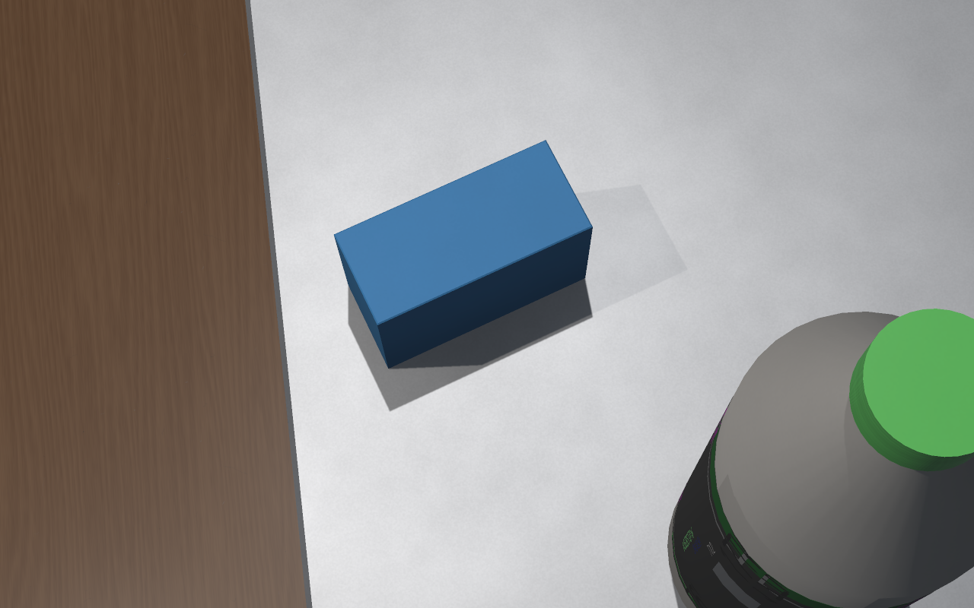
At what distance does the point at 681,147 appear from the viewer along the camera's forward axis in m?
0.538

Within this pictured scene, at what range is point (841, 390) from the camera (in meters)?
0.333

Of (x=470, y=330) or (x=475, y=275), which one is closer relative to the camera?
(x=475, y=275)

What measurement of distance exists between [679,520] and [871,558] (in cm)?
11.9

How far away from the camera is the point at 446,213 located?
1.576 ft

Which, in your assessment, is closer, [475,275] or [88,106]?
[475,275]

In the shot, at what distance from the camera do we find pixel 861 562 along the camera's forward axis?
347mm

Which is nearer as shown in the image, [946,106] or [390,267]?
[390,267]

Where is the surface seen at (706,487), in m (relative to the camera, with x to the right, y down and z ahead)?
(0.055, 0.046, 0.400)

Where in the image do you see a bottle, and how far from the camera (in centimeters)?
[837,470], 33.4 centimeters

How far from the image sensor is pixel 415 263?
475 mm

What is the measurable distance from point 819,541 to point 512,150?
227 millimetres

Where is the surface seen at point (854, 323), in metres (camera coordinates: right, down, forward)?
(0.084, 0.004, 0.363)

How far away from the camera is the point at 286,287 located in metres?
0.524

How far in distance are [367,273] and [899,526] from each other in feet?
0.635

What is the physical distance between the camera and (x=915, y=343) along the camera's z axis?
0.311m

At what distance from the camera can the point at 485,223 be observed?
479 millimetres

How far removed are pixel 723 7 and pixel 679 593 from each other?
206 mm
